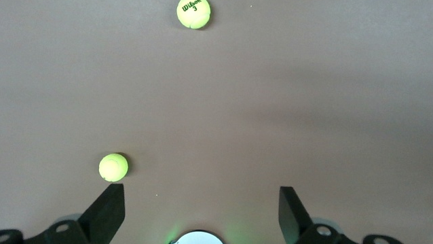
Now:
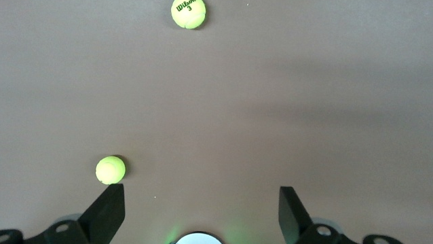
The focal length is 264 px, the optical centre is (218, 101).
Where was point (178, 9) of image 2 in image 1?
[184, 9]
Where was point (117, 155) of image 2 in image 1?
[119, 153]
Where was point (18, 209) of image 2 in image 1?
[20, 206]
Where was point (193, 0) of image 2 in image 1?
[199, 0]
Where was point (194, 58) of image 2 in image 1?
[198, 57]
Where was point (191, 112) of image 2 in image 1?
[193, 111]
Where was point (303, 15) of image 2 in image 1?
[305, 17]
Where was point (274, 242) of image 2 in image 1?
[274, 242]
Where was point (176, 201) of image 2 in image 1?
[177, 199]
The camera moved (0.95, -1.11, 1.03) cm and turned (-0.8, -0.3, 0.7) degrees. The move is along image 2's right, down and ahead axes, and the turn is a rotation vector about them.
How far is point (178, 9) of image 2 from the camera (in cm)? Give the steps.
Match in image 1: (184, 9)
Lens distortion: small
With the camera's turn undone = (184, 9) rotated by (0.8, 0.3, -0.7) degrees = (184, 5)
Disparity in x = 184 - 178 = 6 px, too small to triangulate
Depth ≈ 50.7 cm
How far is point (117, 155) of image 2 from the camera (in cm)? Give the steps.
Match in image 1: (119, 153)
Lens distortion: small
With the camera's turn undone = (119, 153) rotated by (0.8, 0.3, -0.7) degrees = (121, 150)
Disparity in y = 150 - 155 = -5 px, too small to triangulate
Depth ≈ 66.6 cm
